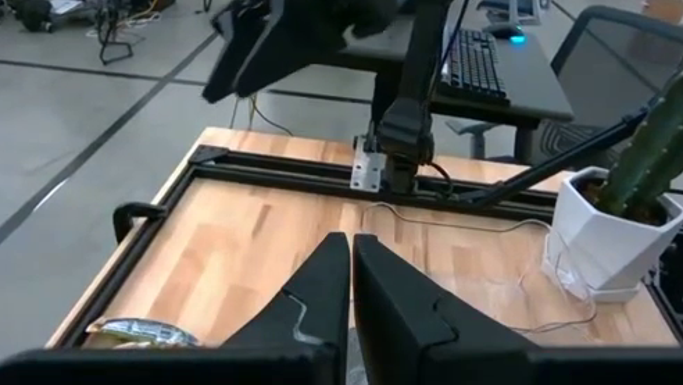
<question>farther from camera: the point at [99, 223] than the point at [210, 263]?</question>
<answer>Yes.</answer>
<question>What's the distance from my viewpoint to the point at [124, 206]?</question>
<answer>The point at [124, 206] sits about 26.0 inches away.</answer>
<question>How far away from the viewer does the point at [164, 27] sit?</question>
<answer>It's 150.5 inches away.</answer>
<question>Compare the depth of the point at [318, 300] and the point at [292, 114]; which is closer to the camera?</question>
<answer>The point at [318, 300], I think.</answer>
